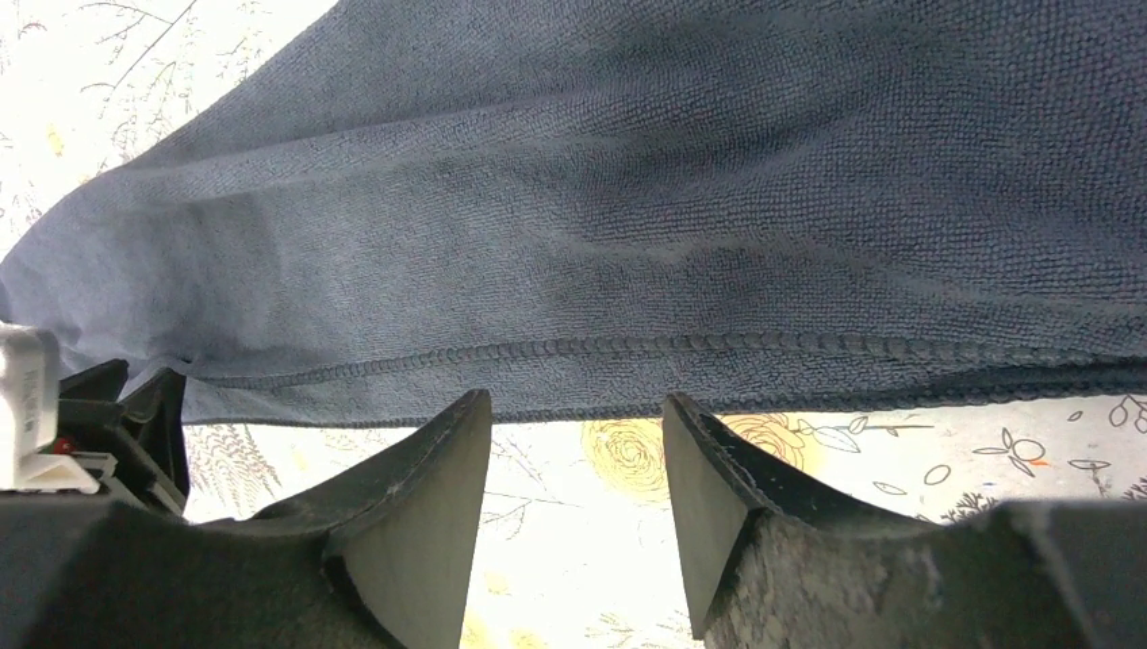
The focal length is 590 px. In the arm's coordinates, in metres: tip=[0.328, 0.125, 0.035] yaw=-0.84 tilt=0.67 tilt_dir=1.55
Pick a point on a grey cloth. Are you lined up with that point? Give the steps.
Grey cloth: at (583, 206)
Where the gripper would land if lowered vertically: (633, 347)
Error right in the image ≈ -0.015 m
Error up in the image ≈ 0.042 m
Image right, in the arm's axes = (cos(yaw), sin(yaw)) = (cos(-0.84), sin(-0.84)) = (0.667, -0.745)
Image up, in the arm's axes = (-sin(yaw), cos(yaw)) = (0.745, 0.667)
Move = error right · image right + error up · image up = -0.015 · (0.667, -0.745) + 0.042 · (0.745, 0.667) = (0.021, 0.039) m
New position = tip + move = (0.328, 0.125) + (0.021, 0.039) = (0.349, 0.164) m
Length of the move = √(0.021² + 0.039²) = 0.044 m
Lined up (within 0.02 m)? 0.044 ≥ 0.02, so no
